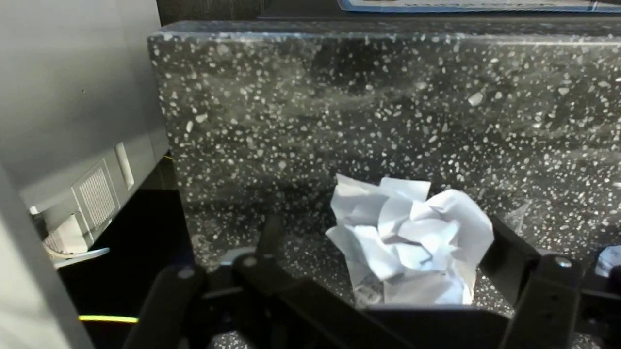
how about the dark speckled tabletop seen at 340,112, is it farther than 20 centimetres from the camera no
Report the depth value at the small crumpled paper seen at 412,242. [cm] 13.3 centimetres
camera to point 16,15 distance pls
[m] 0.454 metres
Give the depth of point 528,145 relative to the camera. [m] 0.151 metres
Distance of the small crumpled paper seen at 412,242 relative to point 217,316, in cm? 7.3 centimetres
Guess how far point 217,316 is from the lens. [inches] 4.1 inches
